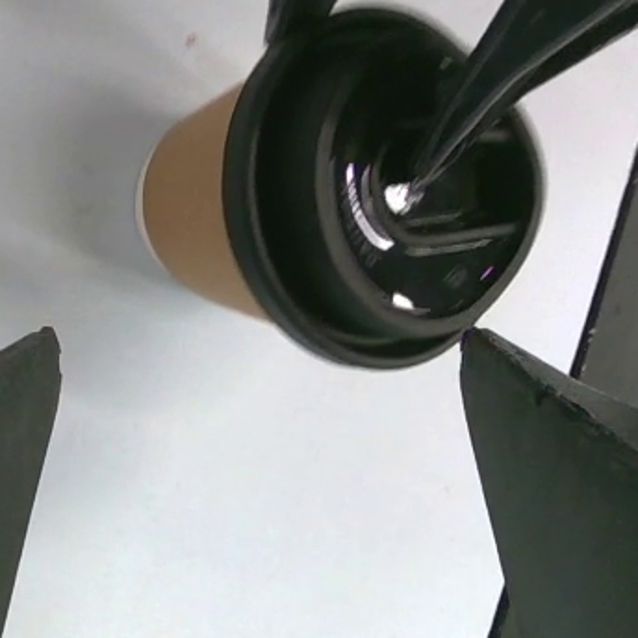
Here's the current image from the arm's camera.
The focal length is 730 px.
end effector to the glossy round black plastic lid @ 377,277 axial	1.8 centimeters
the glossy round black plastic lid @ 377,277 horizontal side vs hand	right
